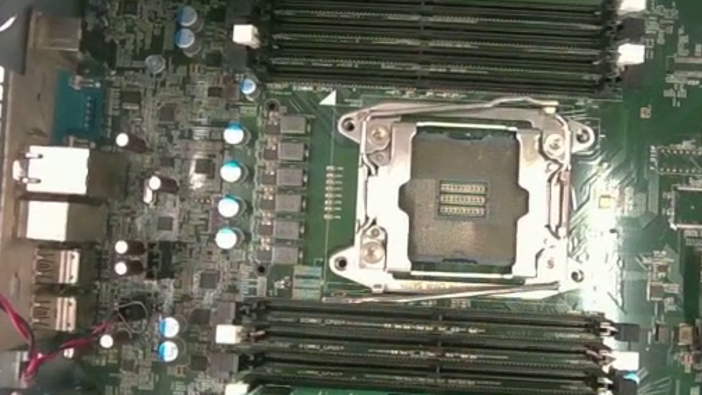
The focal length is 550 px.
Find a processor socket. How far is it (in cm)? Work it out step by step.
Location: (462, 200)
Edges: (357, 194), (570, 194)
Size in the image = 570 - 357 = 213 px
Real size: about 8.4 cm
Depth = focal length * real size / size in the image = 550 * 8.4 / 213 = 21.7 cm
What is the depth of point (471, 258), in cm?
21.9
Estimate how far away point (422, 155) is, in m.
0.221
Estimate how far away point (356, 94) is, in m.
0.226
